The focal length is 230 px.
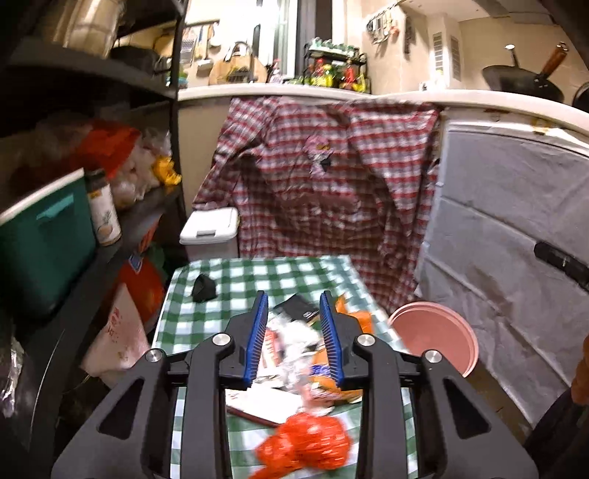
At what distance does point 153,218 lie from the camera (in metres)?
0.529

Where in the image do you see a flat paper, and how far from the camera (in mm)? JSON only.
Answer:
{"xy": [258, 405], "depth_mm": 237}

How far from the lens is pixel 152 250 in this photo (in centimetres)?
72.4

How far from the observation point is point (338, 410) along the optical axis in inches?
10.30

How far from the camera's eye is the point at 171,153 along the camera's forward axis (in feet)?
2.375

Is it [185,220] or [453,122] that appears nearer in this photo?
[453,122]

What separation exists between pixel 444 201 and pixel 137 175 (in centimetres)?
96.9

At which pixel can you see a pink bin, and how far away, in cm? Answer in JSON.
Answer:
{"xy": [434, 335], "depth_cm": 50.3}

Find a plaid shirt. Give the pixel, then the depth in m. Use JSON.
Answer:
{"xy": [324, 177], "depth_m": 0.784}

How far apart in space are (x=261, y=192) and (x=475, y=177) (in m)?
0.742

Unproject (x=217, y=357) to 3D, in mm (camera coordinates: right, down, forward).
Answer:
(-27, 41, 67)

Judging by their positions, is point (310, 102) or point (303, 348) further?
point (310, 102)

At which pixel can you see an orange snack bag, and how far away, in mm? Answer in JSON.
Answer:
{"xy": [324, 380], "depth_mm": 244}

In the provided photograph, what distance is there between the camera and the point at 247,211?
884 millimetres

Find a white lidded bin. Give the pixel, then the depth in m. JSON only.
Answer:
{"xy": [210, 228], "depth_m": 0.714}

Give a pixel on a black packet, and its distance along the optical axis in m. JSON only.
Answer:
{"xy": [298, 308], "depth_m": 0.462}

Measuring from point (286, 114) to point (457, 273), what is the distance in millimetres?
761

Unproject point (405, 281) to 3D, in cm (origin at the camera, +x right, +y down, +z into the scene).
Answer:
(39.5, 14.8, 73.0)

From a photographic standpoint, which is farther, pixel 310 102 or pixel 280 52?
pixel 280 52

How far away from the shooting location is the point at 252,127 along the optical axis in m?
0.740

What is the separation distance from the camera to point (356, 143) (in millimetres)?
654

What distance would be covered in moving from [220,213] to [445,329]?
0.852 meters

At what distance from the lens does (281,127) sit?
0.755 m
